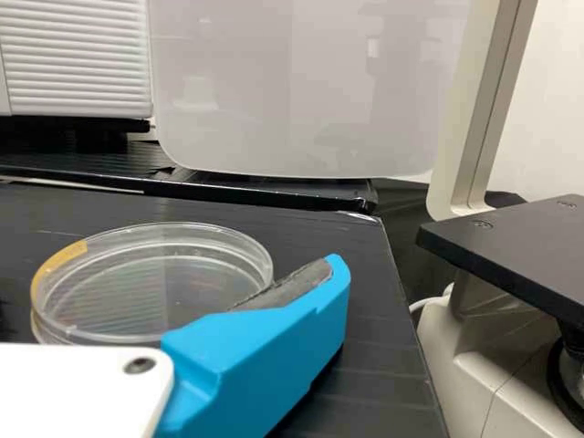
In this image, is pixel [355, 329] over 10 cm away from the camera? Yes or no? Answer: Yes
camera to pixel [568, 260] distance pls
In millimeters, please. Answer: Approximately 204 mm
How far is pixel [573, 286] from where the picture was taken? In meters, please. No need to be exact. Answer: Approximately 0.18 m
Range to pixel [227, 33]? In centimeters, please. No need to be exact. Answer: Approximately 34 cm
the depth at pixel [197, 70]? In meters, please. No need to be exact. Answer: Approximately 0.34 m
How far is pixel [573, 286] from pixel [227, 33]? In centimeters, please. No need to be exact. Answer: Approximately 29 cm
